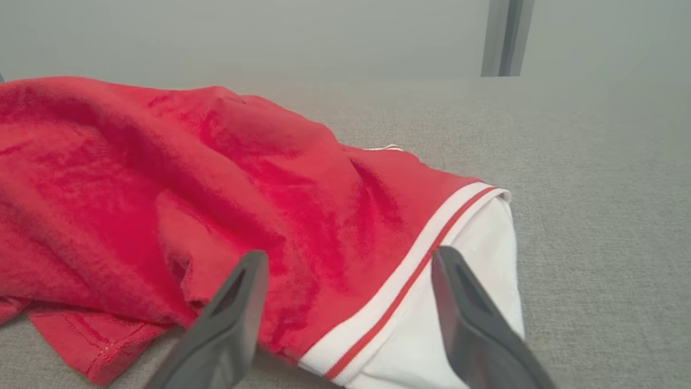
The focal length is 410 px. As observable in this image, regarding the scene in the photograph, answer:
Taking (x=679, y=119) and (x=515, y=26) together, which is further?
(x=515, y=26)

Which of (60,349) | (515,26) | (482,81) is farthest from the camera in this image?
(515,26)

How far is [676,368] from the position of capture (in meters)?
0.169

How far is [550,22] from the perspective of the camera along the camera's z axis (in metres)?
0.656

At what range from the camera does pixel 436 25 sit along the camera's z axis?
662 mm

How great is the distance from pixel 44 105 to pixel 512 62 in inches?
26.86

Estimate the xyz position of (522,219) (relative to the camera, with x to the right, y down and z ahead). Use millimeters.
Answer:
(104, 15, 239)

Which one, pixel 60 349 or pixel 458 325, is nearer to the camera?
pixel 458 325

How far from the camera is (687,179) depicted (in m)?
0.266

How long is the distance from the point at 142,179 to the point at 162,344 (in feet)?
0.275

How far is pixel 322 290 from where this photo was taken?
18.5 cm

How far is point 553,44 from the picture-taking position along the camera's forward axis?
676 mm

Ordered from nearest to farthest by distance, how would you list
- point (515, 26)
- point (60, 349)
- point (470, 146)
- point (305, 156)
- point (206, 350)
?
point (206, 350) < point (60, 349) < point (305, 156) < point (470, 146) < point (515, 26)

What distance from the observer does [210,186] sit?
0.196m

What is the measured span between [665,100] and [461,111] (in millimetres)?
190

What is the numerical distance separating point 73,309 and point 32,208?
53mm

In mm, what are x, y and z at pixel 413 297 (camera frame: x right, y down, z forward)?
(29, 44, 173)

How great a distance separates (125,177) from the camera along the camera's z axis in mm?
212

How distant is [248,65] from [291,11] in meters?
0.124

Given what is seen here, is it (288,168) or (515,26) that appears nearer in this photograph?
(288,168)

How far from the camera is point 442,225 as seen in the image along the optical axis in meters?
0.201

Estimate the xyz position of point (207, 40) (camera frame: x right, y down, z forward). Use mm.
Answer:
(-236, -263, 689)

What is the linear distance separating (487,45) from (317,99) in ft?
1.377
